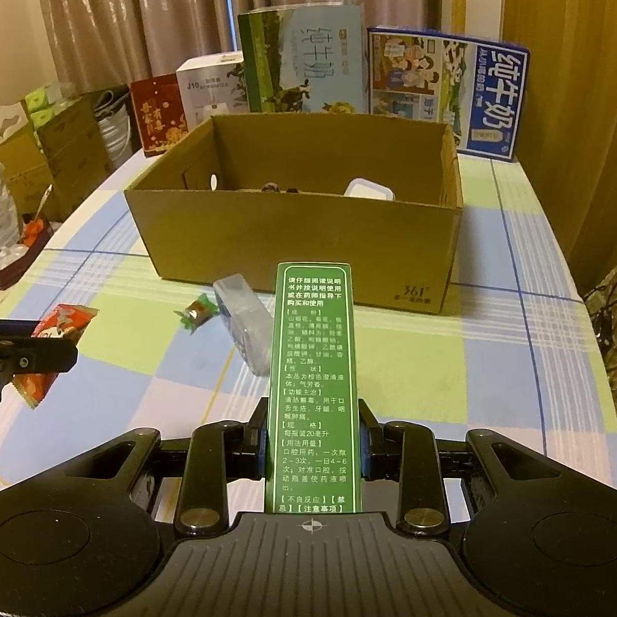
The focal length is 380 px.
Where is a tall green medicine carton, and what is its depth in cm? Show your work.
Pixel: (313, 387)
Edge pixels: (270, 388), (356, 388)
Size in pixels = 356 - 270 = 86 px
True size ≈ 2.7 cm
Depth = focal length * true size / size in pixels = 380 * 2.7 / 86 = 11.9 cm
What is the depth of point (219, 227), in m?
0.367
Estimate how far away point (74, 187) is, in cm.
116.7
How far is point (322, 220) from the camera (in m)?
0.331
